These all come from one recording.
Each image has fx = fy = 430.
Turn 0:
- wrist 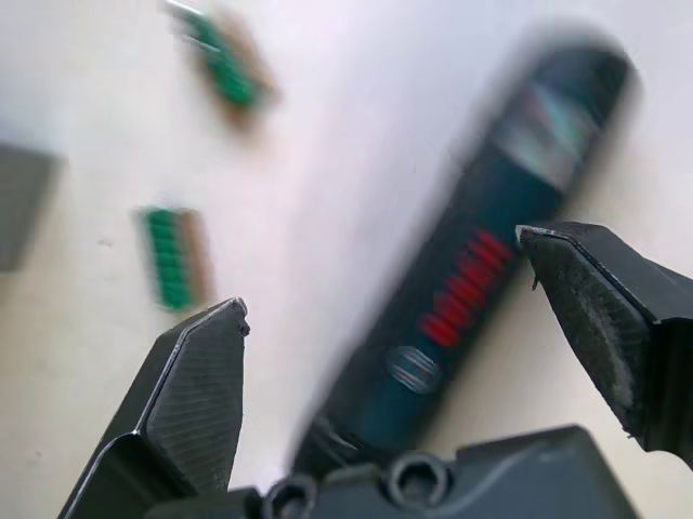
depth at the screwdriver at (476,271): 129 millimeters
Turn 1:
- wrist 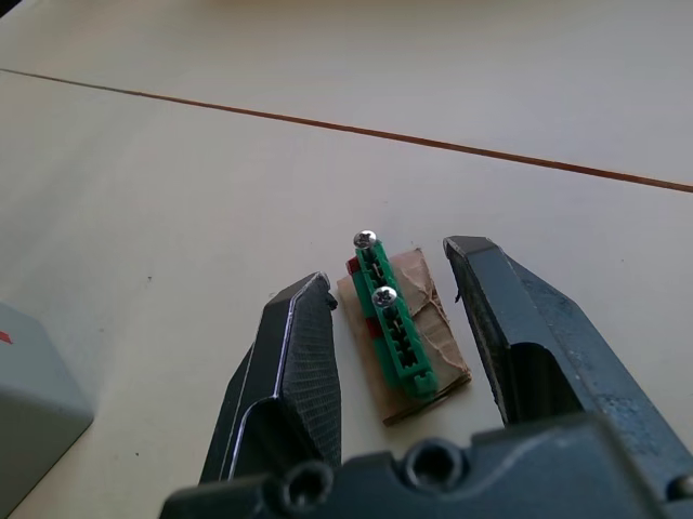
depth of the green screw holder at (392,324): 100 millimeters
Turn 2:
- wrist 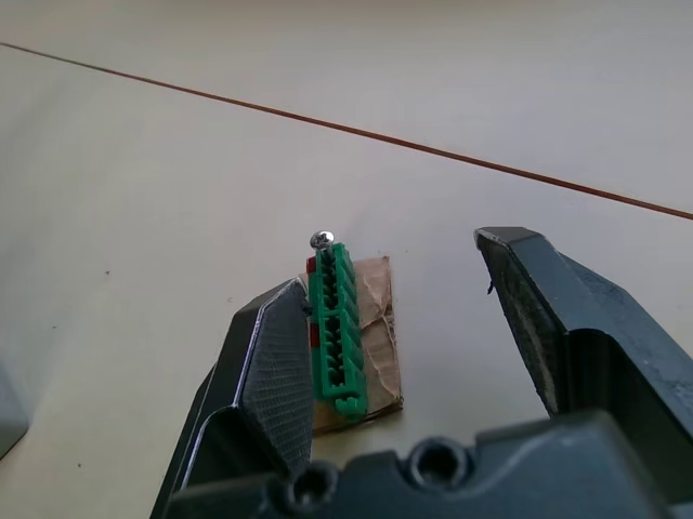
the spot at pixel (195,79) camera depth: 246 millimeters
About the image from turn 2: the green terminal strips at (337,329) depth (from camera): 122 millimeters
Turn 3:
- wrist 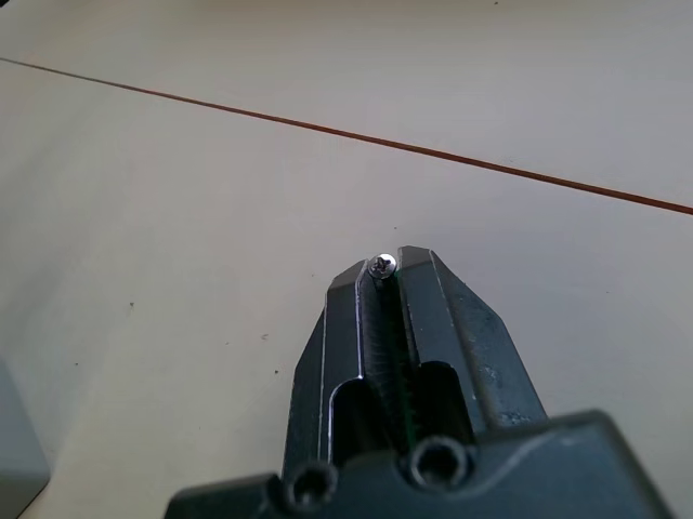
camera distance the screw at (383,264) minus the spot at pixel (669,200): -23 millimeters
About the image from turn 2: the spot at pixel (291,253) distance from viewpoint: 157 millimeters
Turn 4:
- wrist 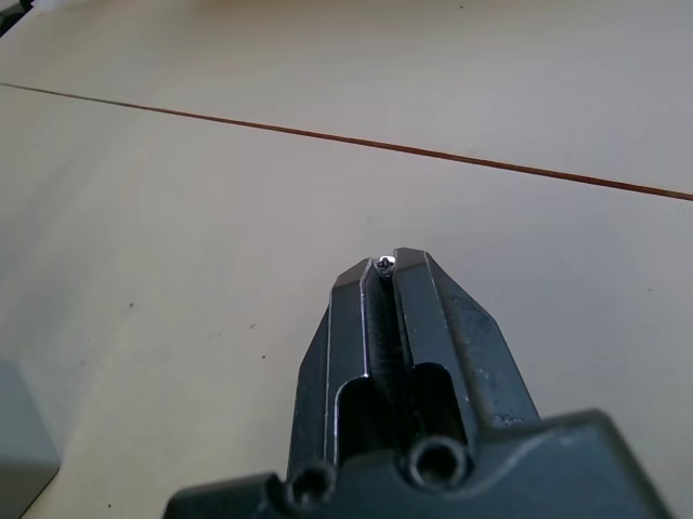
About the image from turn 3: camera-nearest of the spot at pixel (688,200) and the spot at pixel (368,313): The spot at pixel (368,313)
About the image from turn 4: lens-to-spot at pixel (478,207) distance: 133 millimeters
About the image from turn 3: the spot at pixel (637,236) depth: 107 millimeters
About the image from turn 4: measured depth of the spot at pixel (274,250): 152 millimeters
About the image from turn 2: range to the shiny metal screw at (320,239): 137 millimeters
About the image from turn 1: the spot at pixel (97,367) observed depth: 147 millimeters
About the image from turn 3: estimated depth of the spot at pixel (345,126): 171 millimeters
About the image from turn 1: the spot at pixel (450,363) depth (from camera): 107 millimeters
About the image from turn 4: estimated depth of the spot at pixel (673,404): 88 millimeters
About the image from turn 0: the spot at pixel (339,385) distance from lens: 145 millimeters
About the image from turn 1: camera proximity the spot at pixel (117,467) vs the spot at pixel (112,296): The spot at pixel (117,467)
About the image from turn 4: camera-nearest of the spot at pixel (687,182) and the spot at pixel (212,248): The spot at pixel (687,182)
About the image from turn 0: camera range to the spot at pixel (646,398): 64 millimeters
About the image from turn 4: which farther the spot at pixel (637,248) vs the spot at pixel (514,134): The spot at pixel (514,134)
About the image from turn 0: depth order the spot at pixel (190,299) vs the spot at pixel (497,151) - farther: The spot at pixel (190,299)
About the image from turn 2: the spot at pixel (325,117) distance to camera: 197 millimeters
